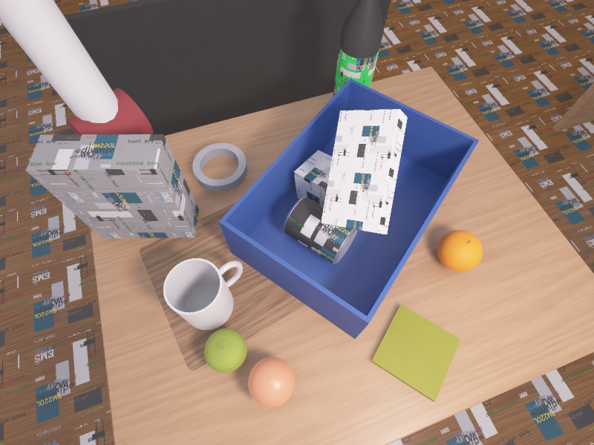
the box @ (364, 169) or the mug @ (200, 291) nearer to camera box
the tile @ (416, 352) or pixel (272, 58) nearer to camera tile @ (416, 352)
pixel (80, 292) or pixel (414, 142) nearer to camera pixel (414, 142)
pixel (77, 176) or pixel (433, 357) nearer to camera pixel (77, 176)
